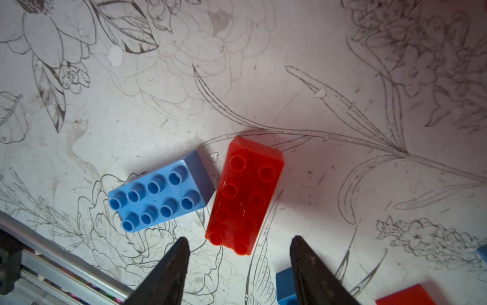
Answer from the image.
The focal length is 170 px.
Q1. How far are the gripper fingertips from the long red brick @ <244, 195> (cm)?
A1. About 2.6 cm straight-line.

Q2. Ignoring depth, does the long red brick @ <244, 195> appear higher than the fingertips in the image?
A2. Yes.

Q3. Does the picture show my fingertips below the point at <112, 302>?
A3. No.

